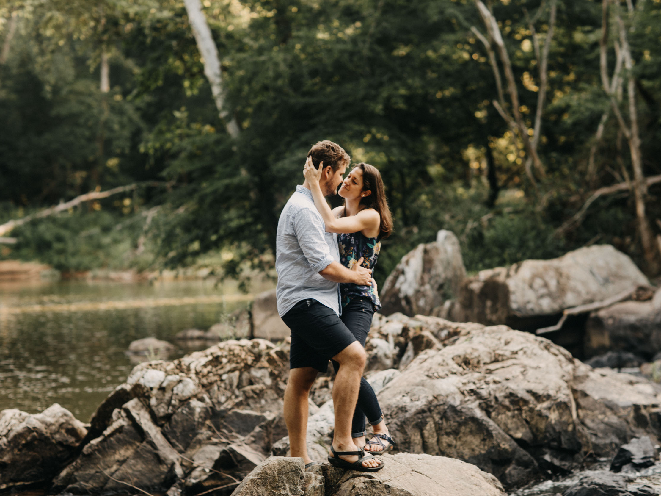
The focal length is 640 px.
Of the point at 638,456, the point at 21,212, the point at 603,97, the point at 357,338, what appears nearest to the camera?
the point at 357,338

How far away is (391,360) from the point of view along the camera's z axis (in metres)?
6.78

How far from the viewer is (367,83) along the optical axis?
14104 mm

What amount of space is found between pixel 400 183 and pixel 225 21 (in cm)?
614

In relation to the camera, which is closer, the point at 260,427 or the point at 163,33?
the point at 260,427

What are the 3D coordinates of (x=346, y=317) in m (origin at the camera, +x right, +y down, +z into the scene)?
(0.09, 0.40, 3.66)

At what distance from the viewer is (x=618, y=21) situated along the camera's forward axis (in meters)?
11.9

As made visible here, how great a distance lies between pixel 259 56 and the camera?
1376 centimetres

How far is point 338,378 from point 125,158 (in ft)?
135

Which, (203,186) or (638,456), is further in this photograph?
(203,186)

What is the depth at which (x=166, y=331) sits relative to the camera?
1371 centimetres

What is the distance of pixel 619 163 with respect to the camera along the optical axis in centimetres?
1284

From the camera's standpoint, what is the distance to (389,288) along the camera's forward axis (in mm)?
11495

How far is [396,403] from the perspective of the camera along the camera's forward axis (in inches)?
206

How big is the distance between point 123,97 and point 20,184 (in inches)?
336

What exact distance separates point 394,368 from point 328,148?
3488 mm

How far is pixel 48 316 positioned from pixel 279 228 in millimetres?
14557

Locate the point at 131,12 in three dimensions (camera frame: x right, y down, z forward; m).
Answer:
(-4.48, -5.30, 14.29)

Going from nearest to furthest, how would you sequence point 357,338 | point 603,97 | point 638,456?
point 357,338
point 638,456
point 603,97

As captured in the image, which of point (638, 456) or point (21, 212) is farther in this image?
point (21, 212)

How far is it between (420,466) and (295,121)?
11392mm

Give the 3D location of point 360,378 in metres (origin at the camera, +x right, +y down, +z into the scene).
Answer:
(0.16, 0.72, 3.49)

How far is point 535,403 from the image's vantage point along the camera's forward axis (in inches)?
214
